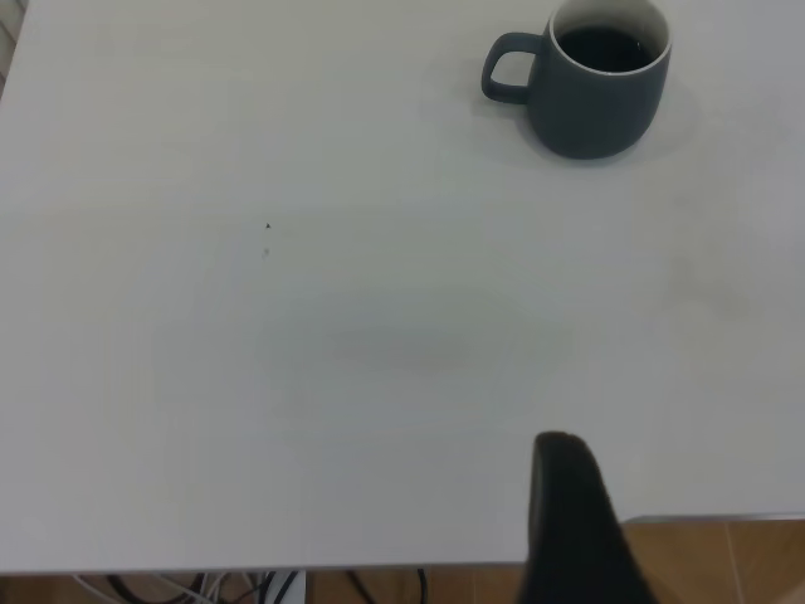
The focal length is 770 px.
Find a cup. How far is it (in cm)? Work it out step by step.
Location: (598, 81)
Edge pixels: (482, 79), (666, 79)
Span in pixels = 666 - 482 = 184 px
Physical span ≈ 12.7 cm
Depth = focal length × physical span / span in pixels = 770 × 12.7 / 184 = 53.1 cm
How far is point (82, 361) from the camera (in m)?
0.50
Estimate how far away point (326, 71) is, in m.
0.61
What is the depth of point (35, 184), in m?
0.56
